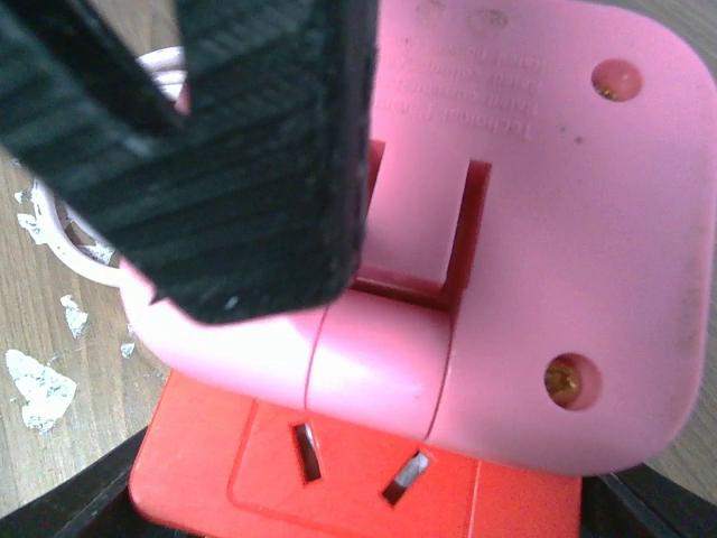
1. Turn the picture a quarter turn counterclockwise: would the red socket at column 337, row 472 be below or above the pink plug at column 538, row 202?
Below.
2. If someone at the camera is told to take the rightmost of the two, which do they pick, the red socket at column 337, row 472 or the pink plug at column 538, row 202?
The pink plug.
3. Picture a shutter sliding up over the image from the bottom. Which gets covered first: the red socket at column 337, row 472 or the pink plug at column 538, row 202?
The red socket.
